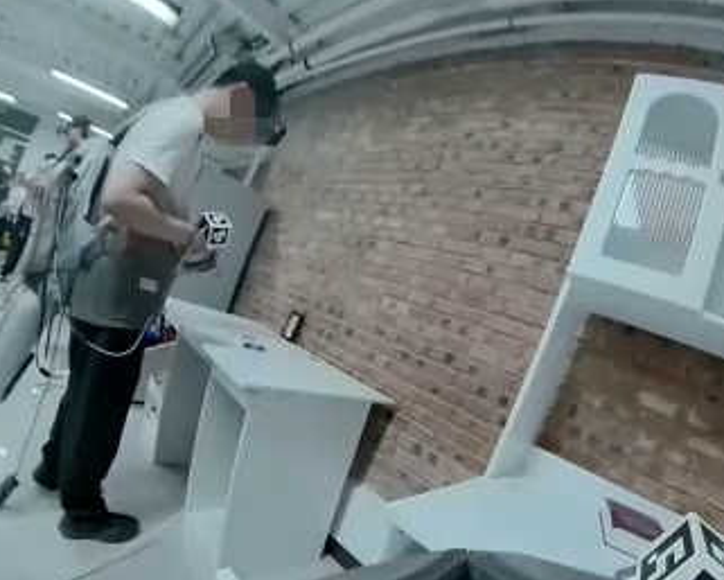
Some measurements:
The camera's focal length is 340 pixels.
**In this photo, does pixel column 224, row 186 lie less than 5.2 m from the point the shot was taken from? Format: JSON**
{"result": true}

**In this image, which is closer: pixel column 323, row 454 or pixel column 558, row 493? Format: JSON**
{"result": "pixel column 558, row 493"}

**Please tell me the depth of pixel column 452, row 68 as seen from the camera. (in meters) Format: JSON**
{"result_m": 1.77}

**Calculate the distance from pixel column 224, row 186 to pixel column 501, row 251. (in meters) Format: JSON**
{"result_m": 1.74}

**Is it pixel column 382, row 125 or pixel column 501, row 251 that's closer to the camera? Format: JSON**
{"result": "pixel column 501, row 251"}

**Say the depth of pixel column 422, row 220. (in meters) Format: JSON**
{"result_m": 1.48}

